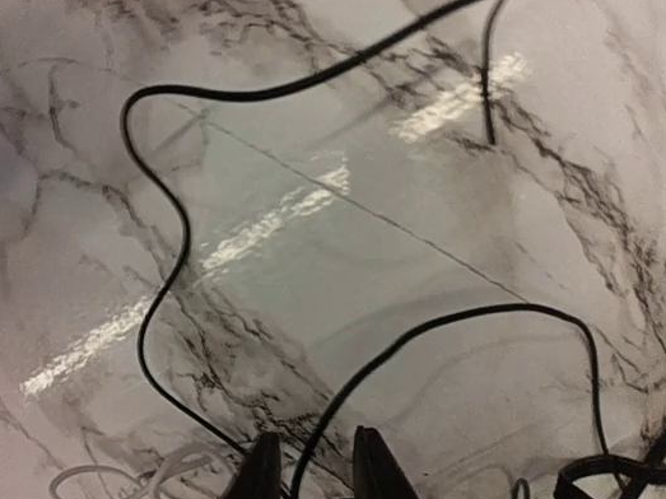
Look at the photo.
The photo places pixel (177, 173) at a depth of twelve centimetres.
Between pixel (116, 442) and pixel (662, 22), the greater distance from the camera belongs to pixel (116, 442).
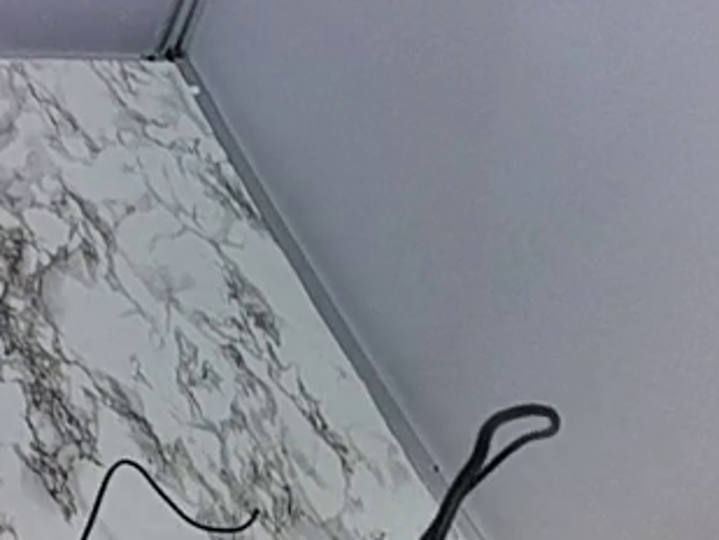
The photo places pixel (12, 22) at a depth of eighty-nine centimetres.
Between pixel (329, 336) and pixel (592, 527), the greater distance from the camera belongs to pixel (329, 336).
